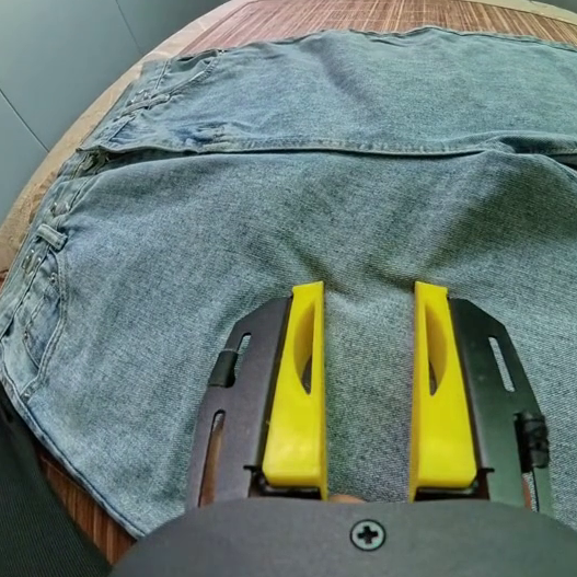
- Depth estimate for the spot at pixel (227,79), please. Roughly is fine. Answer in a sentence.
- I'd estimate 34 cm.
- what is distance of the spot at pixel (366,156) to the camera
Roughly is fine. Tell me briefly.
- 21 cm.
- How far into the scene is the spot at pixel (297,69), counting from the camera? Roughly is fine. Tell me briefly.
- Roughly 32 cm.
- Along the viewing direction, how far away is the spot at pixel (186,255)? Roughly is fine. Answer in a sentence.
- That's 21 cm.
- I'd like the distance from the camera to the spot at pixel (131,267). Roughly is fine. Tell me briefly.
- 22 cm or so.
